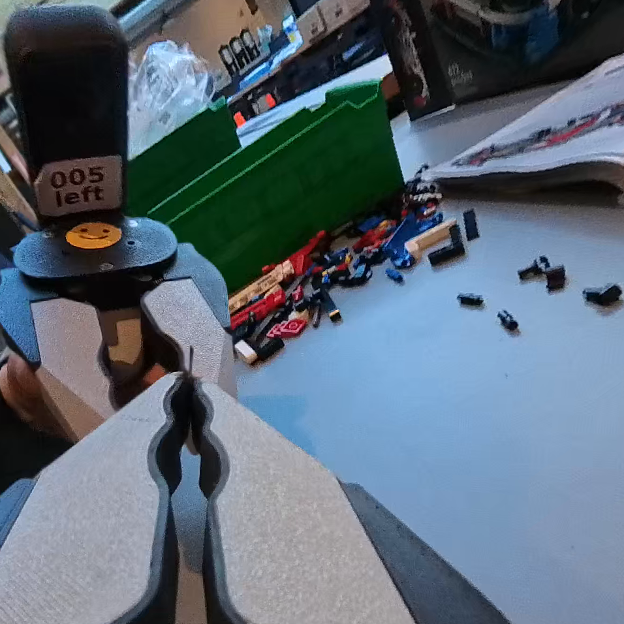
Based on this photo, what's the distance between the spot at pixel x=432, y=81 and the spot at pixel x=465, y=595 in millimetres? roughly 806mm
Which is further off, the spot at pixel x=465, y=595 or the spot at pixel x=220, y=315? The spot at pixel x=220, y=315 is more distant.
distance from camera to the spot at pixel x=432, y=81 in millimetres? The camera is 808mm from the spot at pixel x=432, y=81.
